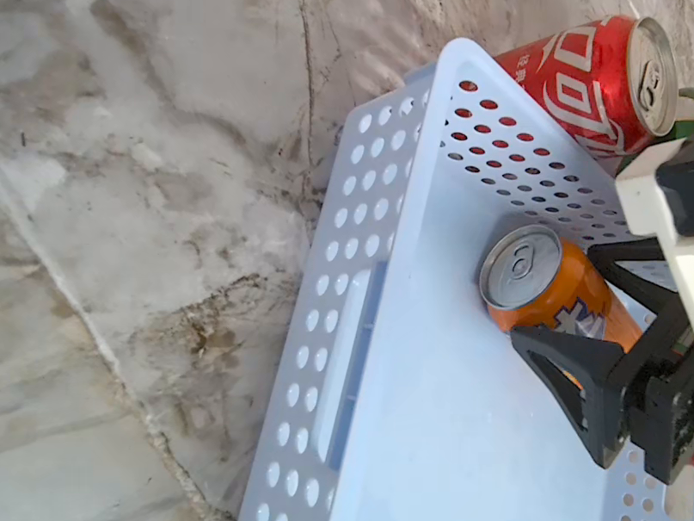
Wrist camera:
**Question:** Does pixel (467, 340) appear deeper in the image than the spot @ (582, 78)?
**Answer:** Yep.

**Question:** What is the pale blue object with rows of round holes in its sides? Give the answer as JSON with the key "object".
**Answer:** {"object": "plastic basket"}

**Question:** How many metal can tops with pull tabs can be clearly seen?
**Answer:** Two can tops

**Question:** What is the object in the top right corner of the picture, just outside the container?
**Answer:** It is a red soda can with white lettering.

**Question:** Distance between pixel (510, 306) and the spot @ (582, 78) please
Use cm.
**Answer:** Roughly 11.7 cm.

